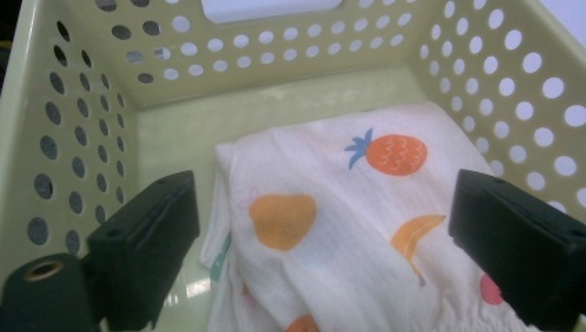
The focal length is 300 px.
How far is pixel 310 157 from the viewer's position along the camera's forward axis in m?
0.161

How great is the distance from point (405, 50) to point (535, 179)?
0.388ft

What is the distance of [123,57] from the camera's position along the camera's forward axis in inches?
6.37

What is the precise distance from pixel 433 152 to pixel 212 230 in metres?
0.127

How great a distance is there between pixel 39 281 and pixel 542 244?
0.101 metres

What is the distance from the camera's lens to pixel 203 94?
199mm

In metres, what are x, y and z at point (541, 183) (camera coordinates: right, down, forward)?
(0.115, 0.008, 0.139)

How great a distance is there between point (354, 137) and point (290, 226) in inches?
2.52

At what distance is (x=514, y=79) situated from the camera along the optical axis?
0.143 m

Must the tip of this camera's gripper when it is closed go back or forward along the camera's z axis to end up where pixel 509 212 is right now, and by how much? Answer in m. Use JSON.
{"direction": "back", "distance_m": 0.040}

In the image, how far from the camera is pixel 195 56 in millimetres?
175

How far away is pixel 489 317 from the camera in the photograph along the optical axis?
4.71 inches

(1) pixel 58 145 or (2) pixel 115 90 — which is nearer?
(1) pixel 58 145

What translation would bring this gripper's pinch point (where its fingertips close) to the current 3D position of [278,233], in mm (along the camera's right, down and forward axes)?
(-16, 23, 22)

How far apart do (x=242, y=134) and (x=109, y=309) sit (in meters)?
0.137

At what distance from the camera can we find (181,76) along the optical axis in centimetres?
18.3

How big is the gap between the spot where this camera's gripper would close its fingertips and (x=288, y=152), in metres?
0.050

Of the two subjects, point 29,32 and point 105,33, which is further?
point 105,33

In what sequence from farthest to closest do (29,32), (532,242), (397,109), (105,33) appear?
(397,109)
(105,33)
(29,32)
(532,242)

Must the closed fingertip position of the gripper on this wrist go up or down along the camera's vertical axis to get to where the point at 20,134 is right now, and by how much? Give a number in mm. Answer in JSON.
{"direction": "up", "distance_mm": 17}

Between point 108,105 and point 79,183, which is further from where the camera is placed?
point 108,105

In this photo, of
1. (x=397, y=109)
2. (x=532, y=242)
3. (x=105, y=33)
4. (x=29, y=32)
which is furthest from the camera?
(x=397, y=109)

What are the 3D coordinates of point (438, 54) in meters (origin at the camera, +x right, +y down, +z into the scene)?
(0.091, -0.070, 0.187)

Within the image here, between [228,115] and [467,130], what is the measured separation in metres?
0.146

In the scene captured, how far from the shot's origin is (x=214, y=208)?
16.7 cm

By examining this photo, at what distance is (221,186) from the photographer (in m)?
0.169

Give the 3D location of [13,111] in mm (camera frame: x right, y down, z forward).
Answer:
(-87, -17, 93)
